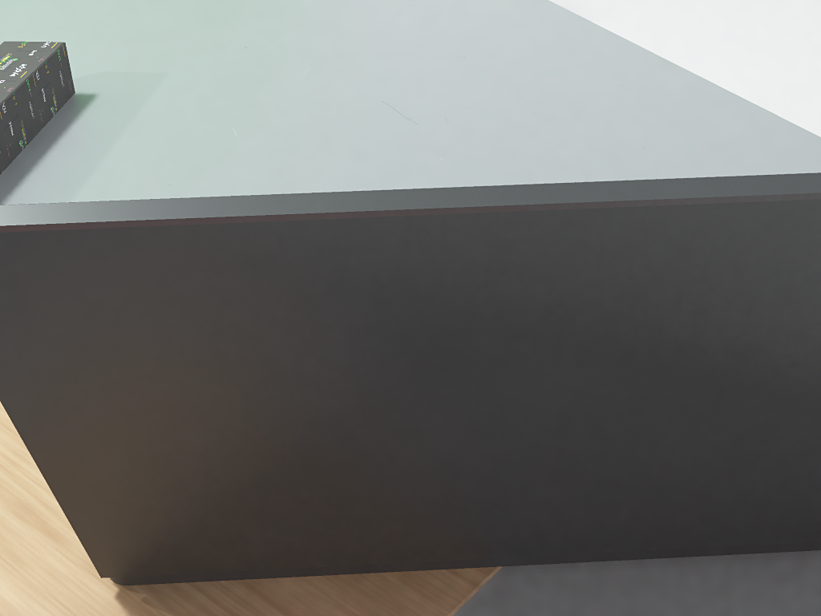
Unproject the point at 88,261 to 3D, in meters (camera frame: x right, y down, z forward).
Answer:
(-0.073, -0.010, 0.249)

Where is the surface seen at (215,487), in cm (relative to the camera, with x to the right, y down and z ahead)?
(-6.0, 5.5, 33.9)

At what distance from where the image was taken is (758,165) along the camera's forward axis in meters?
0.678

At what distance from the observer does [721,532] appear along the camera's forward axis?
0.387 m

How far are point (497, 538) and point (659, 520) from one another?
0.056m

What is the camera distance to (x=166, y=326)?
27.0cm

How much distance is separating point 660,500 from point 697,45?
2731 mm

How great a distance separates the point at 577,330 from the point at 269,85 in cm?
56.8

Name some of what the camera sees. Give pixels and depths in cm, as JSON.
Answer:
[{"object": "laptop", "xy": [421, 374], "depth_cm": 29.4}]

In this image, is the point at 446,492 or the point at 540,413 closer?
the point at 540,413

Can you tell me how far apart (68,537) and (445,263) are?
23.3 centimetres

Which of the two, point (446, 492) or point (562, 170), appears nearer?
point (446, 492)

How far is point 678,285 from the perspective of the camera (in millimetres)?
268

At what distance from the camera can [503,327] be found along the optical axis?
0.913 feet

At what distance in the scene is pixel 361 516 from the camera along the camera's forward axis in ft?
1.184

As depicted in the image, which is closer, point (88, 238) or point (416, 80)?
point (88, 238)

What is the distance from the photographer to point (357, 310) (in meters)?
0.269

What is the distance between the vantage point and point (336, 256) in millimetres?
252
